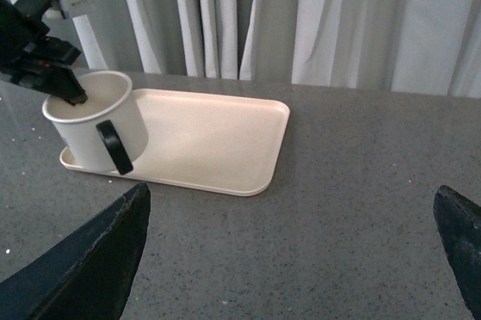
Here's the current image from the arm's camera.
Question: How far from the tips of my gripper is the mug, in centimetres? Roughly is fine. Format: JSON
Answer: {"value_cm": 31}

